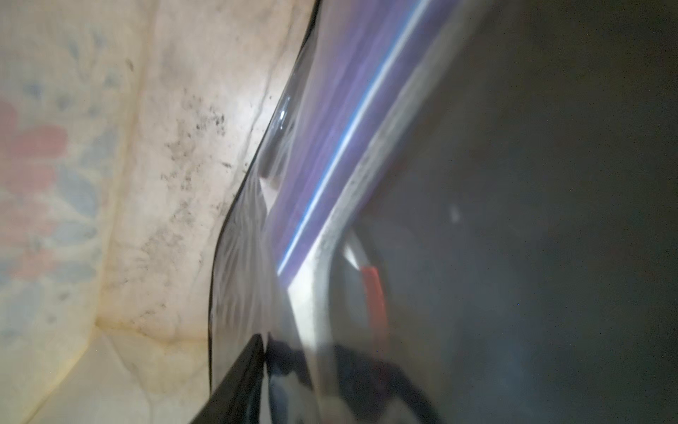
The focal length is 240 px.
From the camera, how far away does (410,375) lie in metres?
0.101

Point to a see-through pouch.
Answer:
[367, 176]

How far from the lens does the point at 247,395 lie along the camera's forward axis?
0.071 meters

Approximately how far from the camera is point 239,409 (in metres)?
0.065

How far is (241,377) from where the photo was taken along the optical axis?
0.071m

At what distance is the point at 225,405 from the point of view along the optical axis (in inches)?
2.46

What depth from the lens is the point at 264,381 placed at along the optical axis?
0.352 ft
